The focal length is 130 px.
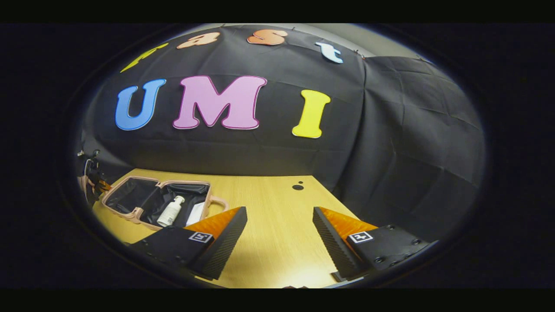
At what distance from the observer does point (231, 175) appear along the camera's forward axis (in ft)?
2.072

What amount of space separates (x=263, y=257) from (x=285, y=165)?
503 millimetres

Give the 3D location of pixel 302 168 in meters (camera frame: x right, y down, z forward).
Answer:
(0.133, 0.011, 0.706)

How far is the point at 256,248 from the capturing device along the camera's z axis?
10.83 inches

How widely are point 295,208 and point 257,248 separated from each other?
0.781 ft

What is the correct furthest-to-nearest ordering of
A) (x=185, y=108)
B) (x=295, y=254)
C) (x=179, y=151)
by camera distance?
(x=179, y=151) → (x=185, y=108) → (x=295, y=254)

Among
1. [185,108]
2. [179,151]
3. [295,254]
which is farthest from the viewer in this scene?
[179,151]

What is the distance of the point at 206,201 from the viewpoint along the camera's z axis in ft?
1.146

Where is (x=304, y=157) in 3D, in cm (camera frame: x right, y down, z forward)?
(13.8, -5.5, 66.8)

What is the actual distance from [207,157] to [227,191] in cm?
20.2

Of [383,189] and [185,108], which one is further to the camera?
[383,189]

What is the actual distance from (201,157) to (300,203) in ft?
1.641

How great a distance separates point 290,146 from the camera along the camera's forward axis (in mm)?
614

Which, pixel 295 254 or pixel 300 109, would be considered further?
pixel 300 109

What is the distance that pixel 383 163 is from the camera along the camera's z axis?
0.588 metres

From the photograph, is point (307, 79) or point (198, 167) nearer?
point (307, 79)

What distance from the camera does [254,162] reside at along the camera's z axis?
62.0 centimetres

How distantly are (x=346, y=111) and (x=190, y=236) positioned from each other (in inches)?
30.93

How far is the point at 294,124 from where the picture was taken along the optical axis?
1.825ft

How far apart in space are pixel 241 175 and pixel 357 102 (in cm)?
81.7

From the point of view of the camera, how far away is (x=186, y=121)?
16.40 inches

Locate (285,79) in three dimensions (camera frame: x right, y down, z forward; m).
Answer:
(0.033, -0.412, 0.428)

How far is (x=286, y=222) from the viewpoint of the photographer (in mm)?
395
